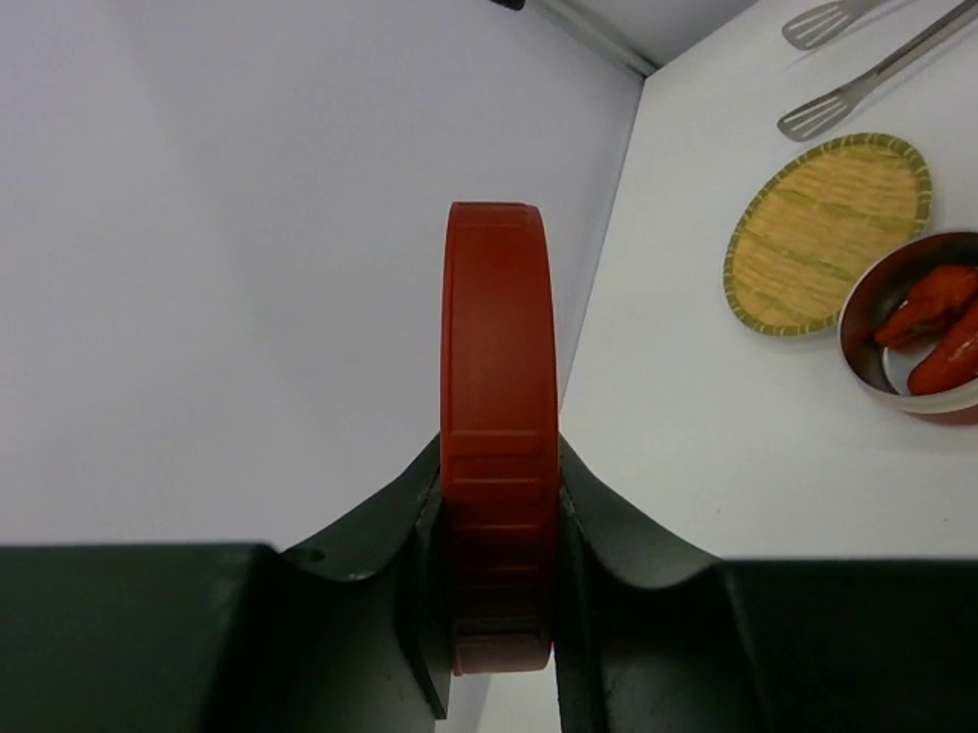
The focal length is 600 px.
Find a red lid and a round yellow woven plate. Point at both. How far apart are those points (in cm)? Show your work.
Red lid: at (500, 474), depth ~ 10.1 cm
Round yellow woven plate: at (847, 202), depth ~ 48.5 cm
Difference in the image plane ~ 32.5 cm
Depth difference = 48.5 - 10.1 = 38.4 cm
Distance = sqrt(difference in the image plane**2 + depth difference**2) = sqrt(32.5**2 + 38.4**2) = 50.3 cm
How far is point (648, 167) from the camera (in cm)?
78.2
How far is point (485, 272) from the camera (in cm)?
11.0
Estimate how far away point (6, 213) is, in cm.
53.9
